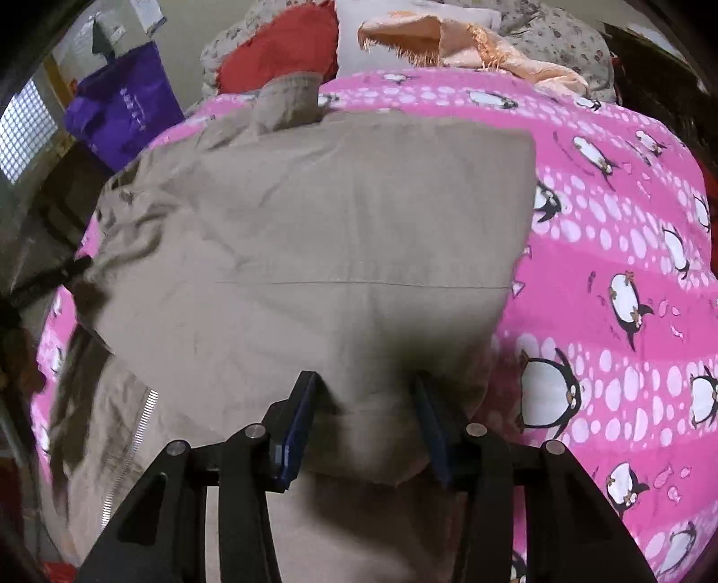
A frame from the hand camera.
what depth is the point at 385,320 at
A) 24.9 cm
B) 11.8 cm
B
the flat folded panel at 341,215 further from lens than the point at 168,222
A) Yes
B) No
B
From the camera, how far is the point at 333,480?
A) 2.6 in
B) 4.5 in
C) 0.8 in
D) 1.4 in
B
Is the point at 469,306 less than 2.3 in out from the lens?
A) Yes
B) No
B
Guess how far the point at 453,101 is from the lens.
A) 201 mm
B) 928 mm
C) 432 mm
A
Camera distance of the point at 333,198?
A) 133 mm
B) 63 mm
A
